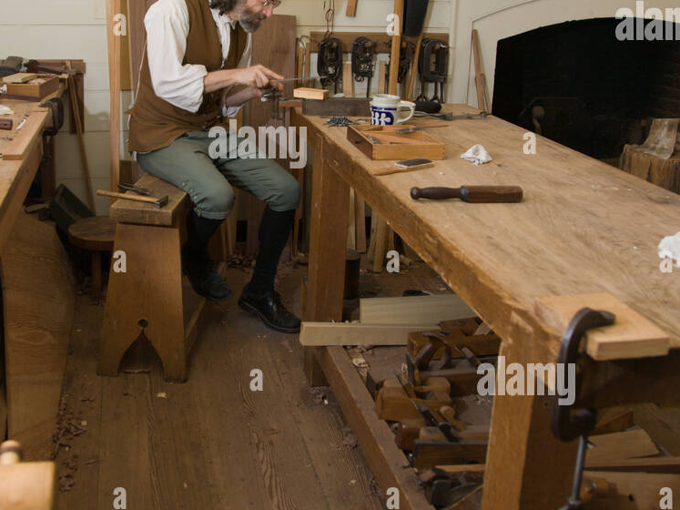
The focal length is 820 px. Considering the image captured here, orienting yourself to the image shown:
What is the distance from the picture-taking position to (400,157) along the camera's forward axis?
99.6 inches

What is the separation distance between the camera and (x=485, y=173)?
2418 mm

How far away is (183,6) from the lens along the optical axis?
3.49m

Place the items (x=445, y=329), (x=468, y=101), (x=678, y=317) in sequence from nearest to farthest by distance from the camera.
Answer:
(x=678, y=317)
(x=445, y=329)
(x=468, y=101)

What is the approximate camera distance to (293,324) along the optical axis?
375 cm

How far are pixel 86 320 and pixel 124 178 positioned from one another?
1.01 meters

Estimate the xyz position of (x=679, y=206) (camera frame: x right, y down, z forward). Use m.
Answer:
(0.87, -0.13, 2.19)

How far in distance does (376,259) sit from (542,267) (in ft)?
9.80

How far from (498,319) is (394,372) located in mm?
1404

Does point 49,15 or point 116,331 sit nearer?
point 116,331

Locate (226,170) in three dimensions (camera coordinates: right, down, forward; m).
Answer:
(-0.52, -0.39, 3.70)

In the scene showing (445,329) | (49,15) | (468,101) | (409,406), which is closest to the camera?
(409,406)

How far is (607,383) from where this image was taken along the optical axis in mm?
1385

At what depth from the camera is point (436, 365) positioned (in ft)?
9.57

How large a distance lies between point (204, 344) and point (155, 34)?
4.50 ft

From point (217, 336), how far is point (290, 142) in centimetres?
137

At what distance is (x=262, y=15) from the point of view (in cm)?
355

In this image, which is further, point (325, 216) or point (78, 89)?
point (78, 89)

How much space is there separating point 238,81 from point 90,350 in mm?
1325

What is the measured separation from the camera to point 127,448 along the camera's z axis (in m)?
2.81

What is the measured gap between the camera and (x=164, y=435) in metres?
2.90

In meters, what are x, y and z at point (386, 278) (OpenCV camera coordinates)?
(0.25, 0.12, 4.54)

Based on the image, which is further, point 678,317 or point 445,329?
point 445,329
